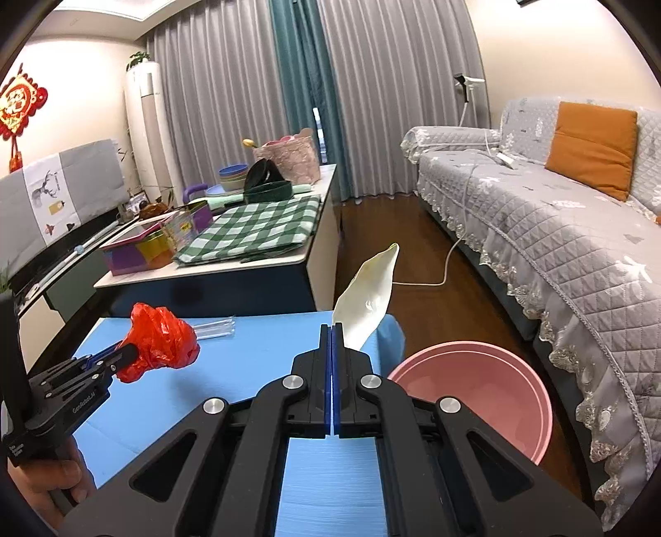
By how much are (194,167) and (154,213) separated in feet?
6.292

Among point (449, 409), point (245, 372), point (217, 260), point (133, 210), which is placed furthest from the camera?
point (133, 210)

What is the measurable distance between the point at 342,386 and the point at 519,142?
176.9 centimetres

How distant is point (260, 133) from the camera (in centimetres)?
188.7

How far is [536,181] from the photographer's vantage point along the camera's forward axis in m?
0.613

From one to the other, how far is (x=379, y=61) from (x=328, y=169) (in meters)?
1.330

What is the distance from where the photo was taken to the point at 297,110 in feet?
5.811

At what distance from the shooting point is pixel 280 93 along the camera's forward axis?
67.12 inches

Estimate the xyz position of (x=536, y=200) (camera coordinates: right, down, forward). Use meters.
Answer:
(0.514, -0.177, 0.461)

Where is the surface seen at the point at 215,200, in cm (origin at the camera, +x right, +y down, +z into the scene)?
(-39.6, -24.3, 79.2)

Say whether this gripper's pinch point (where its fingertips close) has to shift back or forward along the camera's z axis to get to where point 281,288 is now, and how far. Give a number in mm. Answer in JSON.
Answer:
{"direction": "forward", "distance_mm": 267}

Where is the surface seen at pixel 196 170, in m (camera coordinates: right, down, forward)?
(-1.282, -0.966, 2.061)

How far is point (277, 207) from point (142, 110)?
77.30 inches

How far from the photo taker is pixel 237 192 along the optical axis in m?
0.833

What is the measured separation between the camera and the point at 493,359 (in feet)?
1.036

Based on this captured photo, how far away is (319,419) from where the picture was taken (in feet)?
0.221

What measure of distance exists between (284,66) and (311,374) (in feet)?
7.532

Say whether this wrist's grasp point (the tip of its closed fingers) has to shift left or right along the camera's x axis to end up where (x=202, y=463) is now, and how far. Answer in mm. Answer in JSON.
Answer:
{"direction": "left", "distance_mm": 33}

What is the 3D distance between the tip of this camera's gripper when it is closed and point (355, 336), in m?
0.014

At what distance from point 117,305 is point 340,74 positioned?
83.23 inches

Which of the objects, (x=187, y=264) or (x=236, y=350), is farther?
(x=187, y=264)

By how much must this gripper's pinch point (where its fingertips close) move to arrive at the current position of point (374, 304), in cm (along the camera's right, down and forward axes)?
(2.4, -1.8, 1.2)

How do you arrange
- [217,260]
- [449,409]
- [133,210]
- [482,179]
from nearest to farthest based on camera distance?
[449,409] → [217,260] → [482,179] → [133,210]

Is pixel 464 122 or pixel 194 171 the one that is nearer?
pixel 464 122

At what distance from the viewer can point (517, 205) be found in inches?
20.43

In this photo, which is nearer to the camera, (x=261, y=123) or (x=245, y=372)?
(x=245, y=372)

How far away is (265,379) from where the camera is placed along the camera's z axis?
0.308 metres
